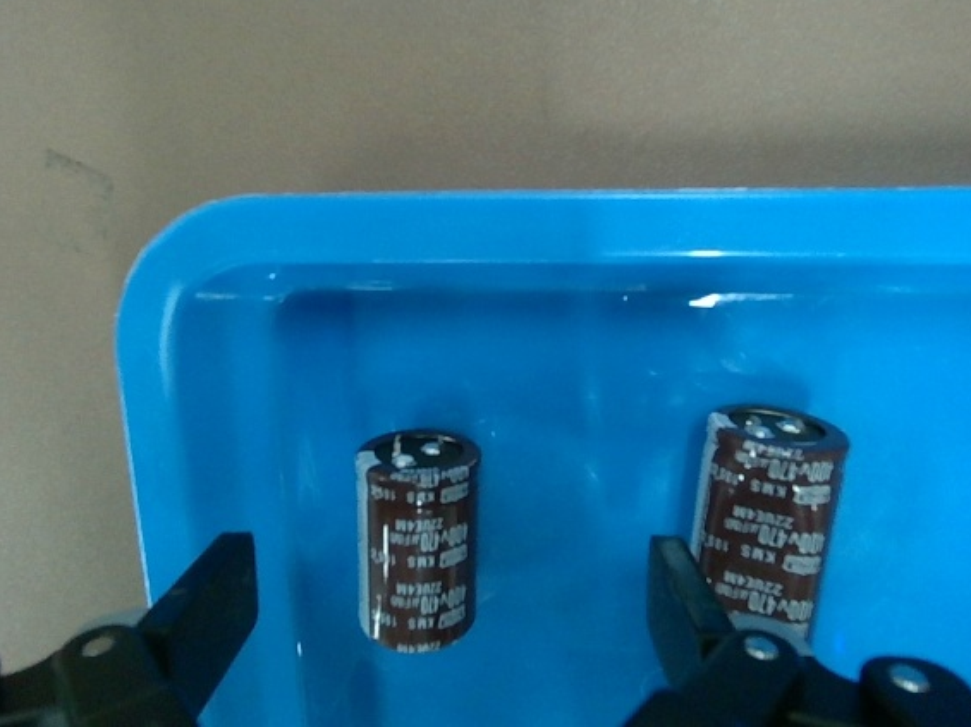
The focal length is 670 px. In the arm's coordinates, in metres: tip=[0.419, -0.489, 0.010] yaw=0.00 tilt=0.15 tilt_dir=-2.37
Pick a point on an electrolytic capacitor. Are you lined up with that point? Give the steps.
Electrolytic capacitor: at (418, 540)
Where the gripper would land: (451, 573)
Error right in the image ~ -0.005 m
Error up in the image ~ 0.015 m
Image right, in the arm's axes = (cos(yaw), sin(yaw)) = (cos(0.00), sin(0.00)) = (1.000, 0.000)
Image up, in the arm's axes = (-sin(yaw), cos(yaw)) = (0.000, 1.000)
Move = error right * image right + error up * image up = -0.005 * (1.000, 0.000) + 0.015 * (0.000, 1.000) = (-0.005, 0.015) m
New position = tip + move = (0.419, -0.489) + (-0.005, 0.015) = (0.414, -0.474) m
Distance to move = sqrt((-0.005)**2 + 0.015**2) = 0.016 m
Lined up (within 0.02 m)? 0.016 < 0.02, so yes
